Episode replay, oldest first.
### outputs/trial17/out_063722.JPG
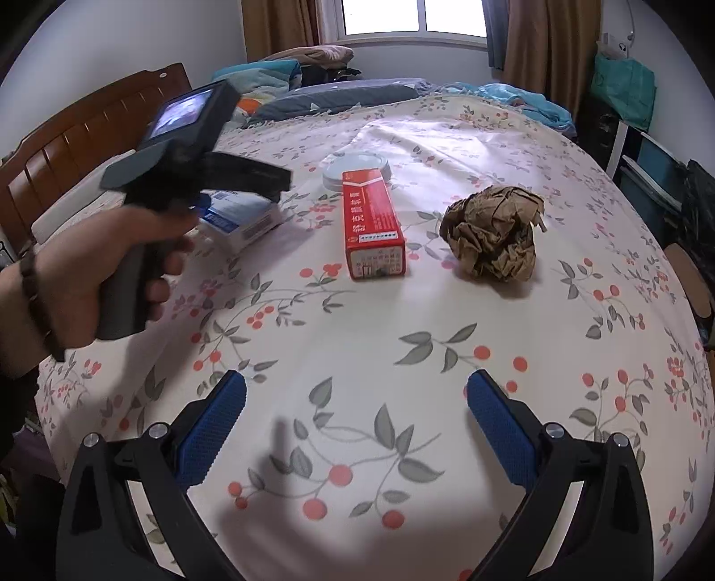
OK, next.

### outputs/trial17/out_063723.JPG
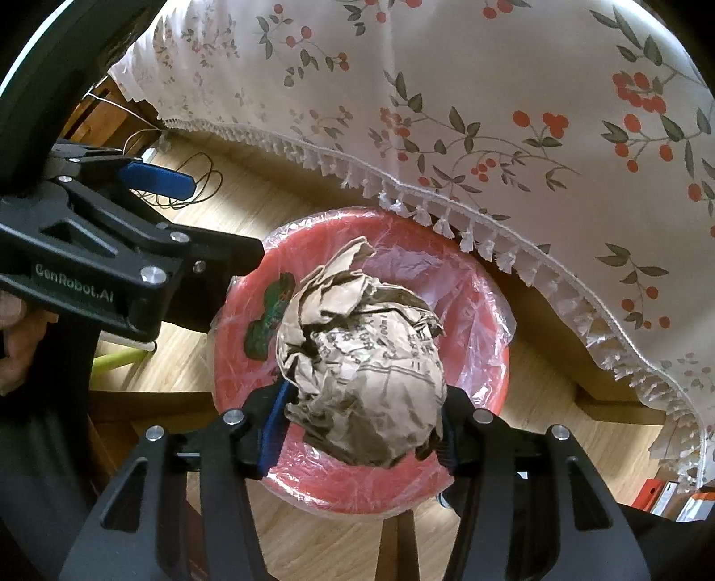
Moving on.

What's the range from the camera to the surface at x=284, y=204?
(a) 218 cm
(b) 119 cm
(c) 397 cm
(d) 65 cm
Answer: d
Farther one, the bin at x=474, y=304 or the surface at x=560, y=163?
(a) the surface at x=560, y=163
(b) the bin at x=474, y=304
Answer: b
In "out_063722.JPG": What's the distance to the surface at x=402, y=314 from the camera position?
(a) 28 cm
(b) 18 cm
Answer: b
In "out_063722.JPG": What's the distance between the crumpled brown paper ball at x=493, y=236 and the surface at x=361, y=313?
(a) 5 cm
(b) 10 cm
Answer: b
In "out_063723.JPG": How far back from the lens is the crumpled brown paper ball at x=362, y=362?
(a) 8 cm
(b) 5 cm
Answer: a
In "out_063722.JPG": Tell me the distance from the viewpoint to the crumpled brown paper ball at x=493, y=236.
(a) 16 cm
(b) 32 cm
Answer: a
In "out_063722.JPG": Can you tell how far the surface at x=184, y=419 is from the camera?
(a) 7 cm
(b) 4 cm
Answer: a
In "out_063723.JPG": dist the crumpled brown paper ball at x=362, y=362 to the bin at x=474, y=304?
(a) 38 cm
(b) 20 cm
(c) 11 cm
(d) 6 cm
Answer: b
